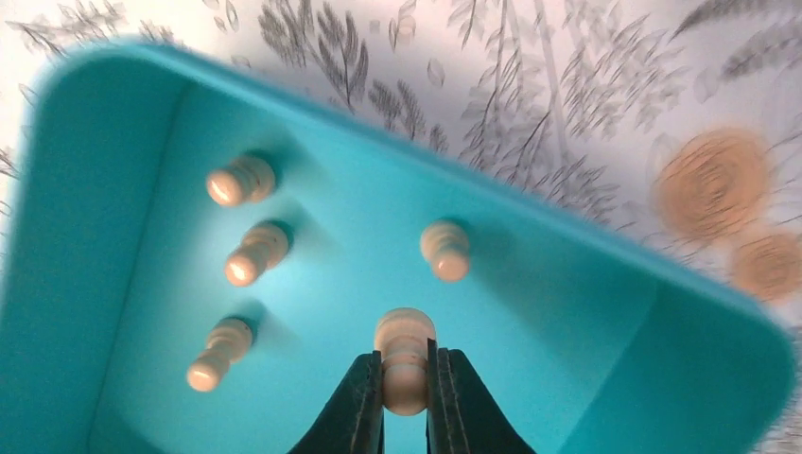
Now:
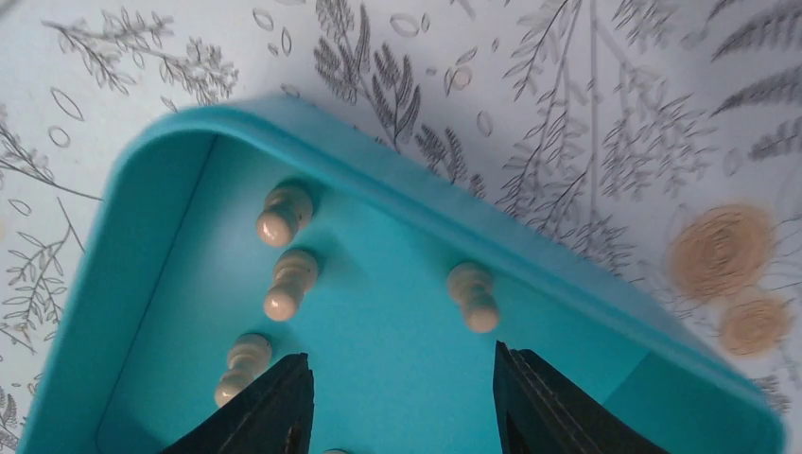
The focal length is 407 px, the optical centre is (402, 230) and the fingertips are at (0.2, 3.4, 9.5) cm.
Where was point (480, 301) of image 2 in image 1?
[449, 247]
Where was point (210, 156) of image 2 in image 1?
[174, 126]
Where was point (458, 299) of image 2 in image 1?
[430, 254]
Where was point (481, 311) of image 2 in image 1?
[450, 256]
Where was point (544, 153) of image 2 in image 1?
[502, 96]
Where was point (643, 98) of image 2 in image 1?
[597, 25]
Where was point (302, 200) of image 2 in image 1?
[260, 167]
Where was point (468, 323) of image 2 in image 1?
[438, 270]
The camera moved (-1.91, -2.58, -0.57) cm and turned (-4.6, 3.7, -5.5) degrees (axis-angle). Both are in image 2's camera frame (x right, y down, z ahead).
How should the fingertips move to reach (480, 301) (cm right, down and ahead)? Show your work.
Match in image 1: (449, 247)
Lens distortion: small
With the camera's turn undone = (449, 247) rotated by (4.6, -3.7, 5.5) degrees = (422, 217)
Disparity in y = 217 − 301 = -84 px
Pixels from centre = 217 − 230 = -13 px
Depth = (focal length × move down − pixels from centre × move ahead) / disparity = (407 × (-2.58) − (-13) × (-0.57)) / (-84) = (-1050.06 − 7.41) / (-84) = -1057.47 / (-84) = 12.6 cm
Right of the camera = (x − centre x) × depth / focal length = (480 − 402) × 12.6 / 407 = 2.4 cm
Down from the camera = (y − centre y) × depth / focal length = (301 − 230) × 12.6 / 407 = 2.2 cm
Offset = (right, down, depth) − fingertips = (2.4, 2.2, 12.6) − (0.2, 3.4, 9.5) = (2.2, -1.2, 3.1) cm
Between the fingers? no
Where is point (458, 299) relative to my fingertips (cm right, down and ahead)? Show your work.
Match in image 1: (430, 254)
Lens distortion: small
With the camera's turn undone = (430, 254) rotated by (4.6, -3.7, 5.5) degrees = (403, 223)
Disparity in y = 223 − 299 = -76 px
Pixels from centre = 223 − 230 = -7 px
Depth = (focal length × move down − pixels from centre × move ahead) / disparity = (407 × (-2.58) − (-7) × (-0.57)) / (-76) = (-1050.06 − 3.99) / (-76) = -1054.05 / (-76) = 13.9 cm
Right of the camera = (x − centre x) × depth / focal length = (458 − 402) × 13.9 / 407 = 1.9 cm
Down from the camera = (y − centre y) × depth / focal length = (299 − 230) × 13.9 / 407 = 2.4 cm
Offset = (right, down, depth) − fingertips = (1.9, 2.4, 13.9) − (0.2, 3.4, 9.5) = (1.7, -1.0, 4.4) cm
Between the fingers? no
